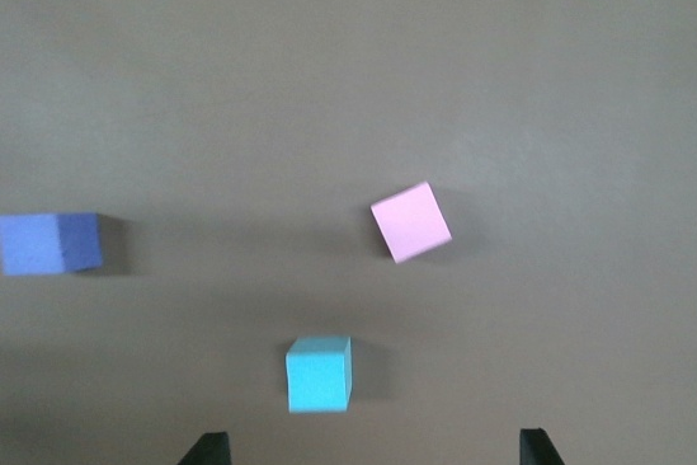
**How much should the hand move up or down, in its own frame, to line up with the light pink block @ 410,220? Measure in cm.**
up 5.8 cm

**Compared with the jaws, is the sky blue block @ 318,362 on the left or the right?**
left

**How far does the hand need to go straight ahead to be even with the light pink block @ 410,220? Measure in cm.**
33.0 cm

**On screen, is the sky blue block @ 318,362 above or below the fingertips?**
above

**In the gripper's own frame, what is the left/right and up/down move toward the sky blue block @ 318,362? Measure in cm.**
left 7.8 cm, down 8.3 cm

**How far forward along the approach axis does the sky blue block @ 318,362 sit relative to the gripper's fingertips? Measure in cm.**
32.1 cm

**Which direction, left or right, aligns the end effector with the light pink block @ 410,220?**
right

